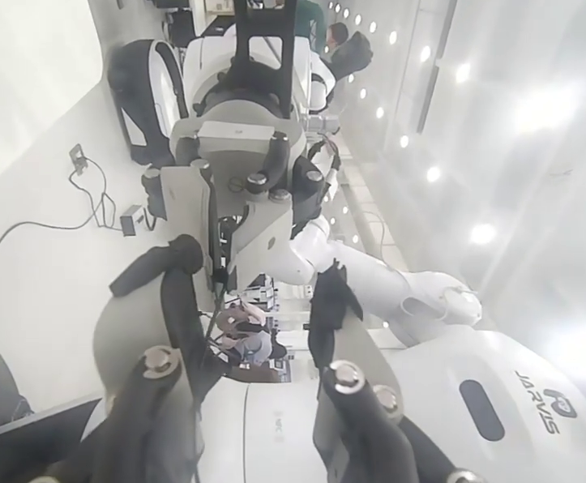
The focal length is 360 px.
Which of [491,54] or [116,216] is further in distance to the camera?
[491,54]

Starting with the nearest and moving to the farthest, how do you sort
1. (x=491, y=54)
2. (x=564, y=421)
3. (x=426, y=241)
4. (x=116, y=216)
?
1. (x=564, y=421)
2. (x=116, y=216)
3. (x=491, y=54)
4. (x=426, y=241)

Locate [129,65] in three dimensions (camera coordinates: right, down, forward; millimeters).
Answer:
(-975, -1004, 2205)

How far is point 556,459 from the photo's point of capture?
0.345 m

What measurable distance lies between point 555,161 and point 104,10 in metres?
4.420

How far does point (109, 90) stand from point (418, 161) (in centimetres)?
498.0

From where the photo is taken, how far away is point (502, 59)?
15.667 ft

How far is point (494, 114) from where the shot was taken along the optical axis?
489.1cm

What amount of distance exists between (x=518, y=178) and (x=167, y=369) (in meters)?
5.329

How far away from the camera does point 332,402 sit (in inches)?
3.23

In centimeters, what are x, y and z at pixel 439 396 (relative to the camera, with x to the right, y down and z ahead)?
(16.7, 18.2, 40.9)

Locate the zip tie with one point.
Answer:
(220, 279)

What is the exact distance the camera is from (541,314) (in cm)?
441.5

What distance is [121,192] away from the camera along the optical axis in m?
2.250

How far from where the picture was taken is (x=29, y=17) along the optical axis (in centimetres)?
40.1

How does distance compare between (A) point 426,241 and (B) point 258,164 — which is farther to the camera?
(A) point 426,241

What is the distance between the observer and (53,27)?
0.445 m

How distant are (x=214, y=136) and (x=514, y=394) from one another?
408 millimetres
